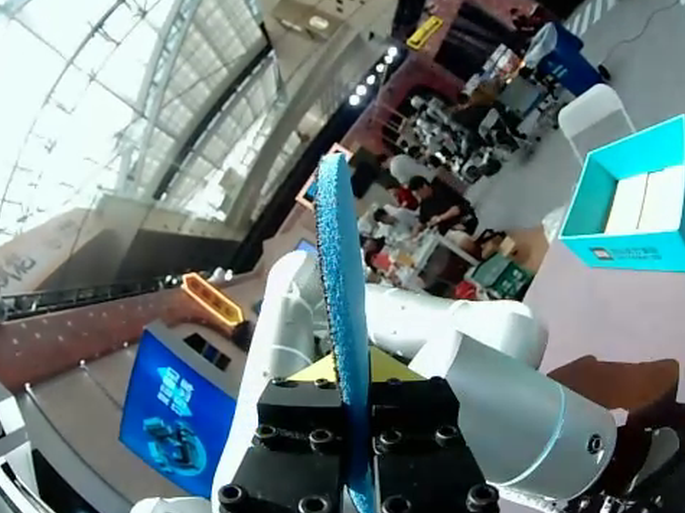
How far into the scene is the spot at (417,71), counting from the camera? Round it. 5.3 m.
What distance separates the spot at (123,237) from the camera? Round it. 4.2 m.
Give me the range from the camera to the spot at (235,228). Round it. 6.7 m.
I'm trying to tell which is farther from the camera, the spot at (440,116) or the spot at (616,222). The spot at (440,116).
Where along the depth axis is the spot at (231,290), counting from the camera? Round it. 6.3 m.
